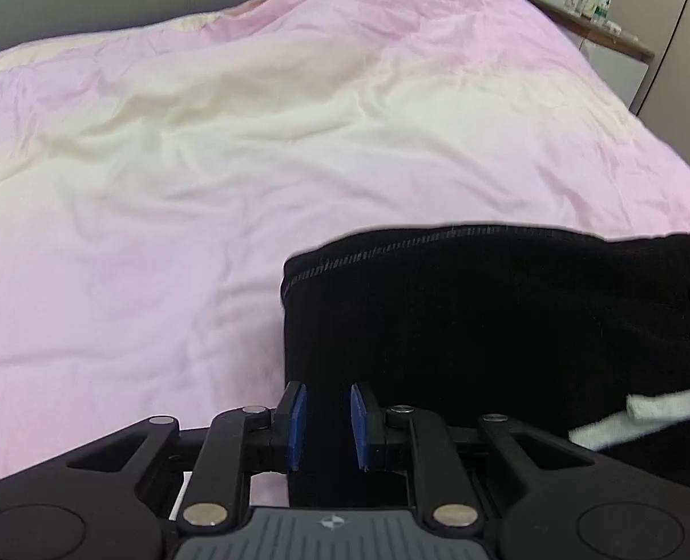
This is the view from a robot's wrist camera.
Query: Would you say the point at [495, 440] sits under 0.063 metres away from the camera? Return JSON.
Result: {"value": false}
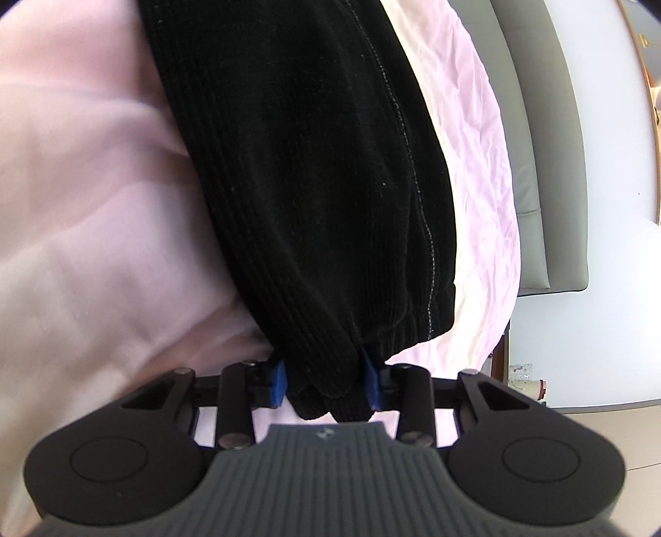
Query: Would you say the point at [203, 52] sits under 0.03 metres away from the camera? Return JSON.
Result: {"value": false}
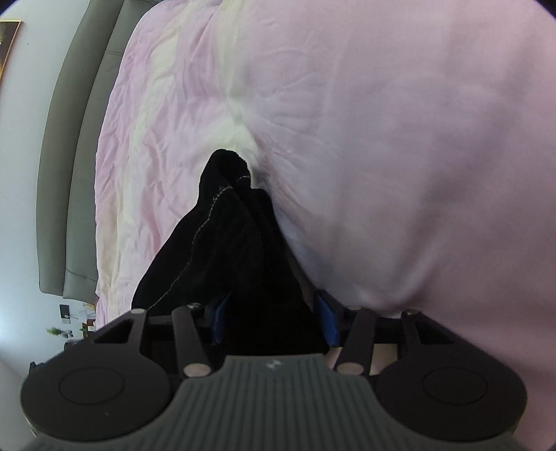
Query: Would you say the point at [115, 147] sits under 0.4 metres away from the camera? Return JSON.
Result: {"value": false}
